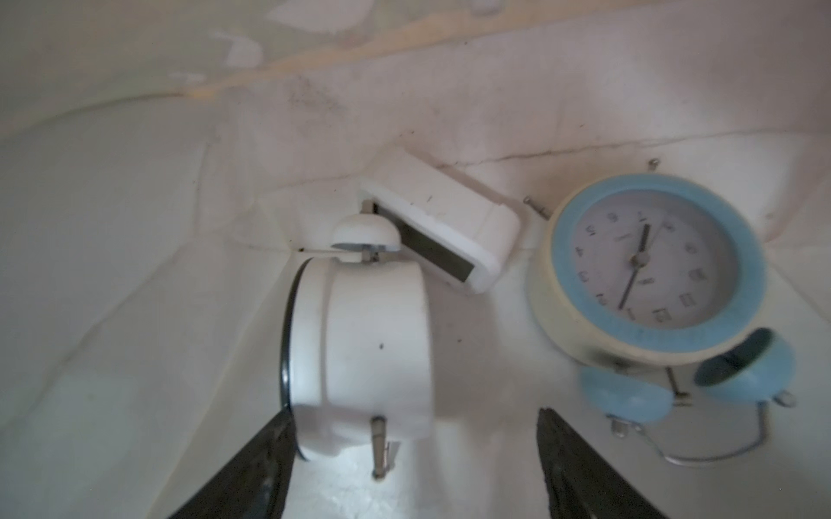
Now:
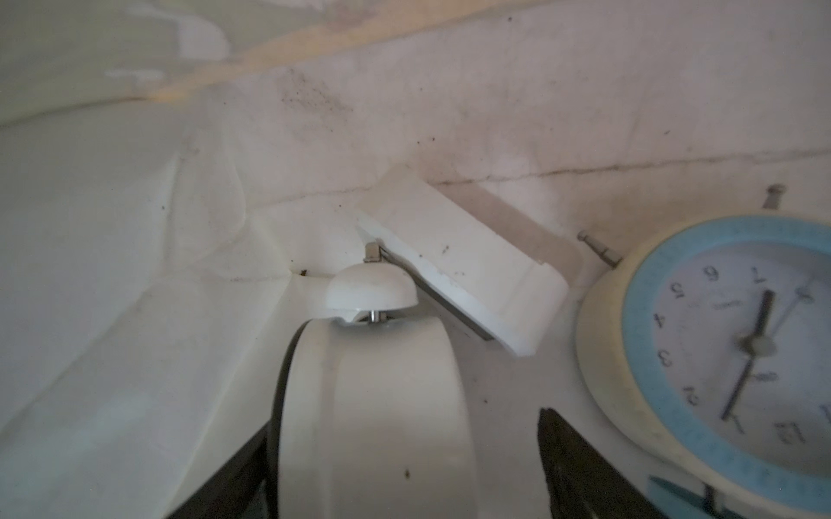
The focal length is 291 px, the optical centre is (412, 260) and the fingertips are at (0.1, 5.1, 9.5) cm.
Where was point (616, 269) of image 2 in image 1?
[549, 220]
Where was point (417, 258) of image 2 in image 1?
[408, 206]
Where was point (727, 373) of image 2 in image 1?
[622, 281]
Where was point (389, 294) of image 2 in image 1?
[379, 233]
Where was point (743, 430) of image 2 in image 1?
[634, 317]
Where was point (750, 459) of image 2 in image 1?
[633, 328]
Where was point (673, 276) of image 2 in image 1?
[587, 219]
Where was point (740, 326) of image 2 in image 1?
[630, 250]
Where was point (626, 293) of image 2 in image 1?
[554, 230]
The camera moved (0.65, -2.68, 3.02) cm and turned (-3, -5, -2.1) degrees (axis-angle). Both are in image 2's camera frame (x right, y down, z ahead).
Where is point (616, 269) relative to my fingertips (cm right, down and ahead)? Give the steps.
In image 1: (549, 220)
Lens distortion: small
Without the rotation = (549, 220) rotated by (3, 5, 2.1) degrees = (585, 208)
Shift in y = 208 - 269 = -61 px
Pixels from centre = 208 - 260 = -52 px
Depth = (focal length × move down - pixels from centre × move ahead) / shift = (291 × (-2.68) - (-52) × 3.02) / (-61) = (-779.88 - (-157.04)) / (-61) = -622.84 / (-61) = 10.2 cm
Right of the camera = (x - centre x) × depth / focal length = (616 - 412) × 10.2 / 291 = 7.2 cm
Down from the camera = (y - centre y) × depth / focal length = (269 - 260) × 10.2 / 291 = 0.3 cm
From the fingertips = (right, down, depth) - fingertips = (7.2, 0.3, 10.2) - (0.1, 5.1, 9.5) = (7.1, -4.8, 0.7) cm
Is that point where the fingertips would close? no
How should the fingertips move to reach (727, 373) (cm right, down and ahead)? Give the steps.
In image 1: (622, 281)
Lens distortion: small
Without the rotation = (622, 281) rotated by (3, 5, 2.1) degrees = (662, 275)
Shift in y = 275 - 373 = -98 px
Pixels from centre = 275 - 260 = 15 px
Depth = (focal length × move down - pixels from centre × move ahead) / shift = (291 × (-2.68) - 15 × 3.02) / (-98) = (-779.88 - 45.3) / (-98) = -825.18 / (-98) = 8.4 cm
Right of the camera ≈ 9.1 cm
Down from the camera ≈ 3.1 cm
From the fingertips = (right, down, depth) - fingertips = (9.1, 3.1, 8.4) - (0.1, 5.1, 9.5) = (9.0, -2.0, -1.1) cm
Is that point where the fingertips would close? no
